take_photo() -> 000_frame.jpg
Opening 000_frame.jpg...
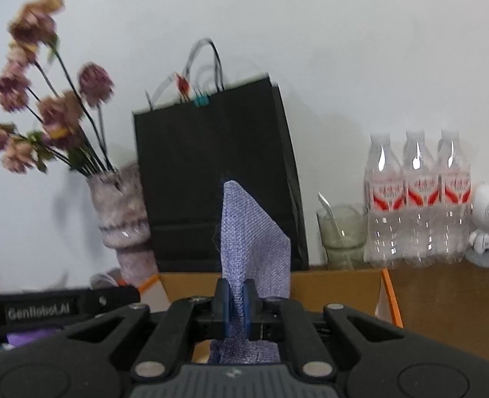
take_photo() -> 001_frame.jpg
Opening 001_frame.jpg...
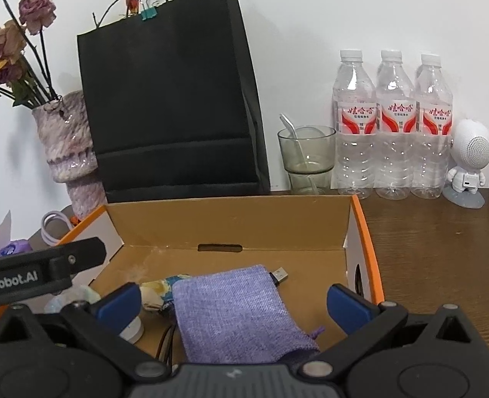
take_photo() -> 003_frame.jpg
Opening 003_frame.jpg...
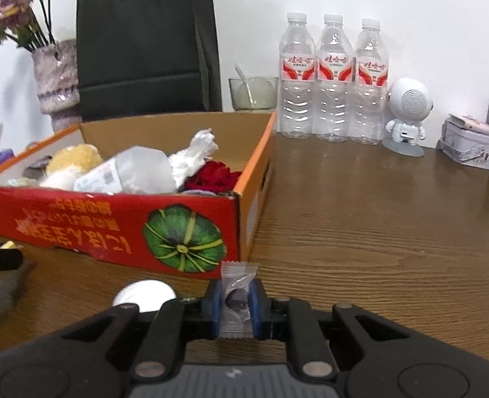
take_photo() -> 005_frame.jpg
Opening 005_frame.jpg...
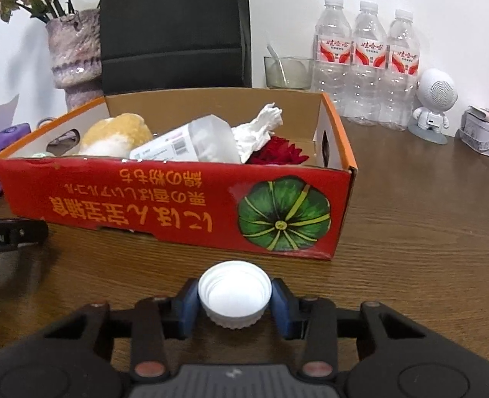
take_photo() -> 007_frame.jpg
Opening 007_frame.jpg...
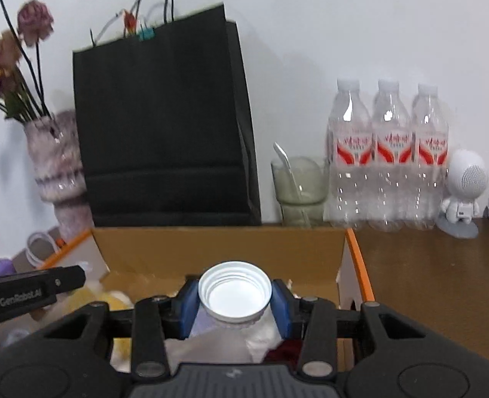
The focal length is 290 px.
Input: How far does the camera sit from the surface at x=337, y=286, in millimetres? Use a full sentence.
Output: The camera is separated from the surface at x=337, y=286 by 300 millimetres.
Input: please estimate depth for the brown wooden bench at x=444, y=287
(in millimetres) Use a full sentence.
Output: In camera coordinates, the brown wooden bench at x=444, y=287 has a depth of 267 millimetres.
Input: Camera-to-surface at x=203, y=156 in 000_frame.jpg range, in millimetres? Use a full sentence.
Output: The range from the camera to the surface at x=203, y=156 in 000_frame.jpg is 430 millimetres.
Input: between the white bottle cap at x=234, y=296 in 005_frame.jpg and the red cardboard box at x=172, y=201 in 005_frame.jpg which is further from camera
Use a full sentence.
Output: For the white bottle cap at x=234, y=296 in 005_frame.jpg versus the red cardboard box at x=172, y=201 in 005_frame.jpg, the deeper object is the red cardboard box.
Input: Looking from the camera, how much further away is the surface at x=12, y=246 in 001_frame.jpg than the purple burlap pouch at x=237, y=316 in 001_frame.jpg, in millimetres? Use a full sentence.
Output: The offset in depth of the surface at x=12, y=246 in 001_frame.jpg relative to the purple burlap pouch at x=237, y=316 in 001_frame.jpg is 66 millimetres.
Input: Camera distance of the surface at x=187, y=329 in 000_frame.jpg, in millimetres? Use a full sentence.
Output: Looking through the camera, the surface at x=187, y=329 in 000_frame.jpg is about 73 millimetres away.
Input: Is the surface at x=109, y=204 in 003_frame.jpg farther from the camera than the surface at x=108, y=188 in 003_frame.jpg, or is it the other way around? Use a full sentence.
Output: Between the surface at x=109, y=204 in 003_frame.jpg and the surface at x=108, y=188 in 003_frame.jpg, the greater distance from the camera belongs to the surface at x=108, y=188 in 003_frame.jpg.
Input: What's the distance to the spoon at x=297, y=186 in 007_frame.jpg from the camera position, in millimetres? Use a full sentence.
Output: The camera is separated from the spoon at x=297, y=186 in 007_frame.jpg by 415 millimetres.
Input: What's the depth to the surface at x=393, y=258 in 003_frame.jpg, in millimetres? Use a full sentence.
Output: The surface at x=393, y=258 in 003_frame.jpg sits 215 millimetres from the camera.
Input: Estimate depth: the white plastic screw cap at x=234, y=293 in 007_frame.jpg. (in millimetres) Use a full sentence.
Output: In camera coordinates, the white plastic screw cap at x=234, y=293 in 007_frame.jpg has a depth of 134 millimetres.
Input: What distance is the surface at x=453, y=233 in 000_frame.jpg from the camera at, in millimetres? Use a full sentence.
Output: From the lens, the surface at x=453, y=233 in 000_frame.jpg is about 391 millimetres away.
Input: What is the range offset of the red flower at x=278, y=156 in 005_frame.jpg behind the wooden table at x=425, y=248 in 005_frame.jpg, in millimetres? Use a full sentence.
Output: The distance from the camera to the red flower at x=278, y=156 in 005_frame.jpg exceeds that to the wooden table at x=425, y=248 in 005_frame.jpg by 64 millimetres.
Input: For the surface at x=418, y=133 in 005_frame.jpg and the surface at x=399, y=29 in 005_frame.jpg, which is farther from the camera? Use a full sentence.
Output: Ranking the surface at x=418, y=133 in 005_frame.jpg and the surface at x=399, y=29 in 005_frame.jpg by depth, the farther comes out as the surface at x=418, y=133 in 005_frame.jpg.
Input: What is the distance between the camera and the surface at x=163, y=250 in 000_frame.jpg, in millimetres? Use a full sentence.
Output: The photo places the surface at x=163, y=250 in 000_frame.jpg at a depth of 479 millimetres.
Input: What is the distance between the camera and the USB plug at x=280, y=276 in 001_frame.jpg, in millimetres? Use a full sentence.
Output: From the lens, the USB plug at x=280, y=276 in 001_frame.jpg is about 282 millimetres away.
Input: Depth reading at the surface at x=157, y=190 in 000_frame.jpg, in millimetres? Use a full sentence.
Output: The photo places the surface at x=157, y=190 in 000_frame.jpg at a depth of 461 millimetres.
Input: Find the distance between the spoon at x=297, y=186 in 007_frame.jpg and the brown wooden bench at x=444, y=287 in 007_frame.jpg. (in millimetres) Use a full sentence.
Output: The spoon at x=297, y=186 in 007_frame.jpg and the brown wooden bench at x=444, y=287 in 007_frame.jpg sit about 250 millimetres from each other.
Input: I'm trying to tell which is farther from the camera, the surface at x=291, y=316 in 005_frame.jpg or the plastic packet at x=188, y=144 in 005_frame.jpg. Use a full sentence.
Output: From the camera's viewpoint, the farther of the surface at x=291, y=316 in 005_frame.jpg and the plastic packet at x=188, y=144 in 005_frame.jpg is the plastic packet at x=188, y=144 in 005_frame.jpg.
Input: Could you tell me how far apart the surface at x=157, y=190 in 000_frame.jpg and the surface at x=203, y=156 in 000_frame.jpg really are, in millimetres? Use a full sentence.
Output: The distance of the surface at x=157, y=190 in 000_frame.jpg from the surface at x=203, y=156 in 000_frame.jpg is about 100 millimetres.
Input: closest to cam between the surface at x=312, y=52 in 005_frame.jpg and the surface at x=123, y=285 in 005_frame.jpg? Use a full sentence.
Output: Between the surface at x=312, y=52 in 005_frame.jpg and the surface at x=123, y=285 in 005_frame.jpg, the one more in the foreground is the surface at x=123, y=285 in 005_frame.jpg.
